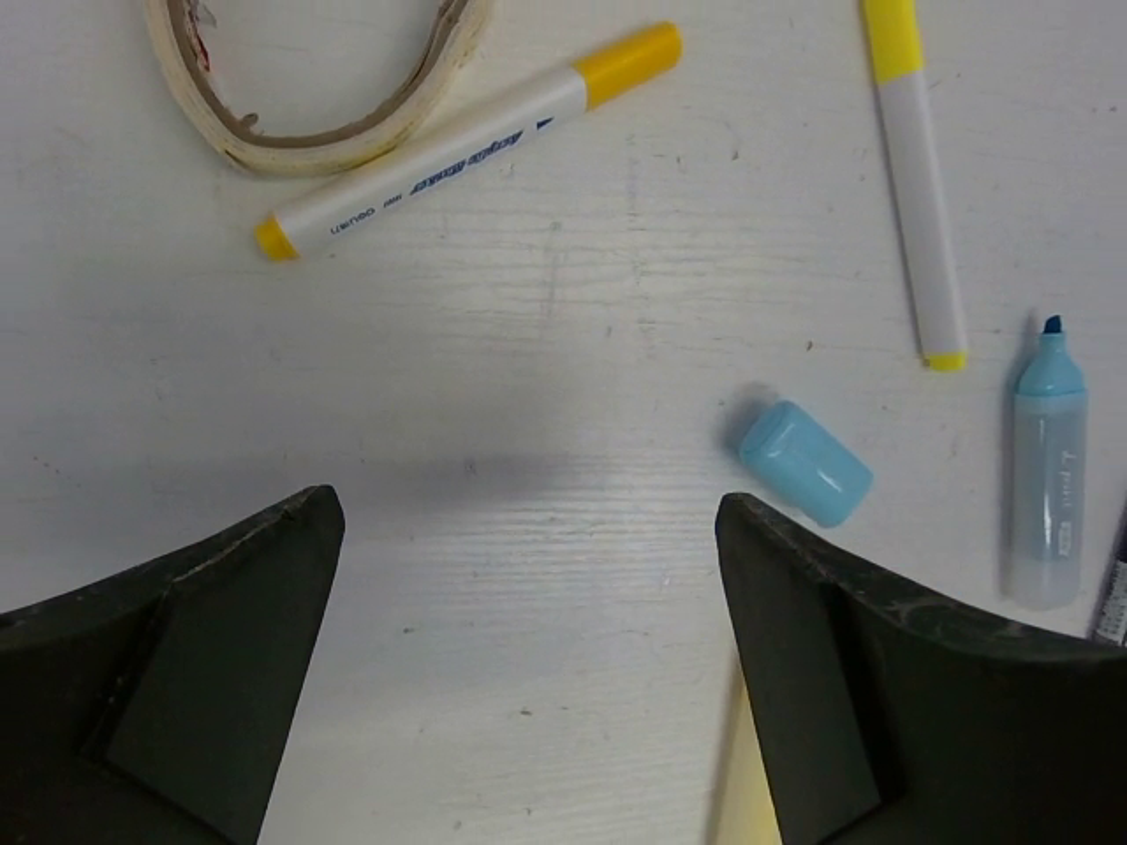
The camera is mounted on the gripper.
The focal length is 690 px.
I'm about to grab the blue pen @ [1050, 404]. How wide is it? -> 2.2 centimetres
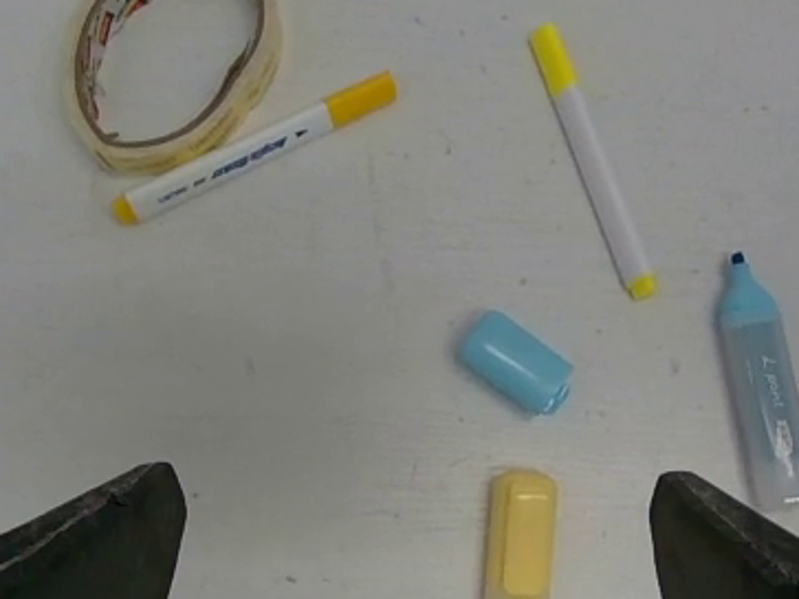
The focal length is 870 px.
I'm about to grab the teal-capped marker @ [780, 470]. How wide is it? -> 2.4 centimetres
